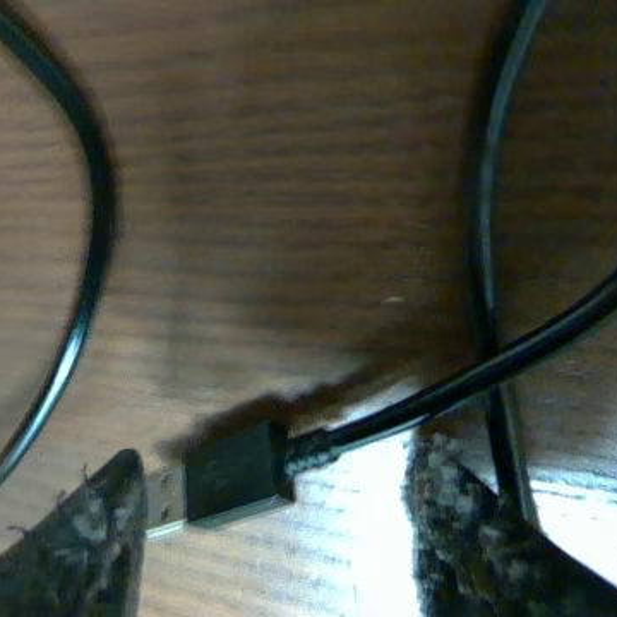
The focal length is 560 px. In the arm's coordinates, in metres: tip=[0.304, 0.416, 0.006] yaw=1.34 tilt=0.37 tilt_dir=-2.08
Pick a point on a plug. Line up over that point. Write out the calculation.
Plug: pixel (227, 485)
Spot straight below the gripper: (268, 504)
Error right in the image ≈ -0.008 m
Error up in the image ≈ 0.000 m
Image right, in the arm's axes = (cos(yaw), sin(yaw)) = (cos(1.34), sin(1.34)) = (0.229, 0.973)
Image up, in the arm's axes = (-sin(yaw), cos(yaw)) = (-0.973, 0.229)
Move = error right · image right + error up · image up = -0.008 · (0.229, 0.973) + 0.000 · (-0.973, 0.229) = (-0.002, -0.008) m
Target = tip + move = (0.304, 0.416) + (-0.002, -0.008) = (0.302, 0.408) m
Length of the move = √((-0.002)² + (-0.008)²) = 0.008 m
Lined up already (within 0.02 m)? 0.008 < 0.02, so yes
